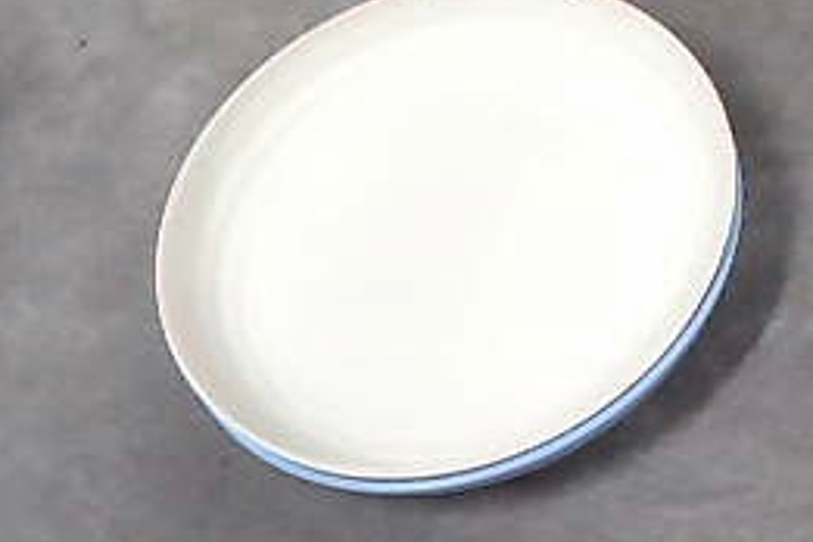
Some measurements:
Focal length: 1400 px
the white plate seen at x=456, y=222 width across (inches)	8
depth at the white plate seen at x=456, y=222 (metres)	0.50
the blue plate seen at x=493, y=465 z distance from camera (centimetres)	43
